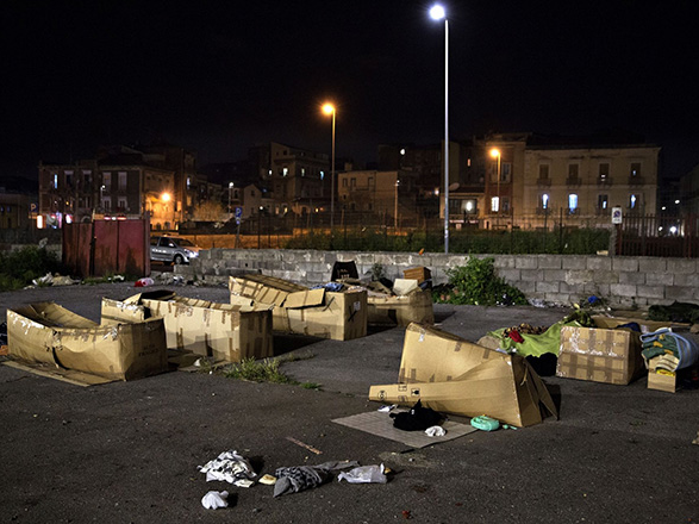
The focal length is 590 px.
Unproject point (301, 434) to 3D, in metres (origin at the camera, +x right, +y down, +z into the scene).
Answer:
(-0.43, 1.55, 5.28)

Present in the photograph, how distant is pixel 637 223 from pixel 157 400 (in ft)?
39.9

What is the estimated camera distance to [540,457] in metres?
4.73

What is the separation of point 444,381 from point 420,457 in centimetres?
148

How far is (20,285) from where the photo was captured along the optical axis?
1841cm

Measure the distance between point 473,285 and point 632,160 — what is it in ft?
139

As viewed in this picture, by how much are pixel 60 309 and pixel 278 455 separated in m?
5.59

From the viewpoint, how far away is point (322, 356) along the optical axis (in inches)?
346

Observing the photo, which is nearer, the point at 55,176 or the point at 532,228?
the point at 532,228

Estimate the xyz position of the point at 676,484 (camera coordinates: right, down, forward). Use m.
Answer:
(2.38, 1.61, 4.24)

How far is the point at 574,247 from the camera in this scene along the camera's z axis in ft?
52.3

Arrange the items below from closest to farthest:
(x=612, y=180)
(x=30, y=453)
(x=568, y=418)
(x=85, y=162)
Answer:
(x=30, y=453) → (x=568, y=418) → (x=612, y=180) → (x=85, y=162)

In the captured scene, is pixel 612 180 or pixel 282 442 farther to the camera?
pixel 612 180

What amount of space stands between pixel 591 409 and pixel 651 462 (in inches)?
60.2

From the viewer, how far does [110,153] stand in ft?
242

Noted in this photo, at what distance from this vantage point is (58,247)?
997 inches

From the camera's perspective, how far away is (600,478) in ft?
14.2

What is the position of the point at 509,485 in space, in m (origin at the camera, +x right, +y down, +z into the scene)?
(1.14, 1.60, 4.19)

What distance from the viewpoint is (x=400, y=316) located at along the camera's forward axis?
37.1 ft

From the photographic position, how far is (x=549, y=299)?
1482cm

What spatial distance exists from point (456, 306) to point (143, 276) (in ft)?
40.9

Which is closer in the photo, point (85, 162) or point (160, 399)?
point (160, 399)

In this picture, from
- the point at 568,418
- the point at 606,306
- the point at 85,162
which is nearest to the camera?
the point at 568,418
